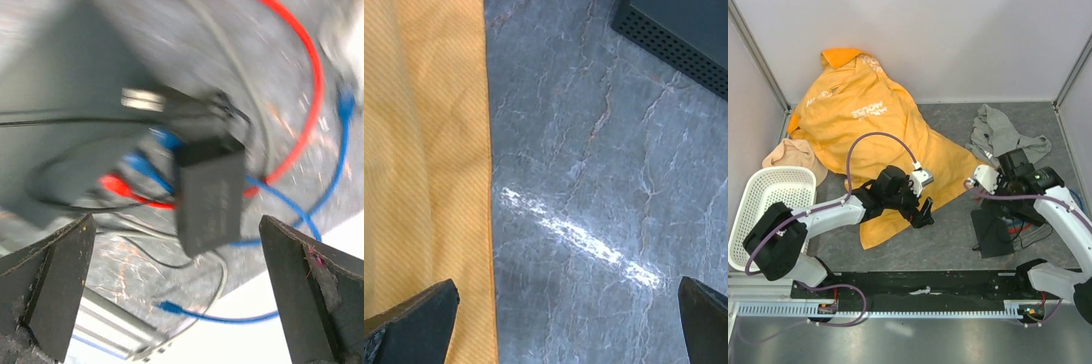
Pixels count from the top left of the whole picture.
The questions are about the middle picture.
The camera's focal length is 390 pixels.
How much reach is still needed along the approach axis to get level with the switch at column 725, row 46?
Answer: Around 16.1 cm
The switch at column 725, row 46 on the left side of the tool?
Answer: No
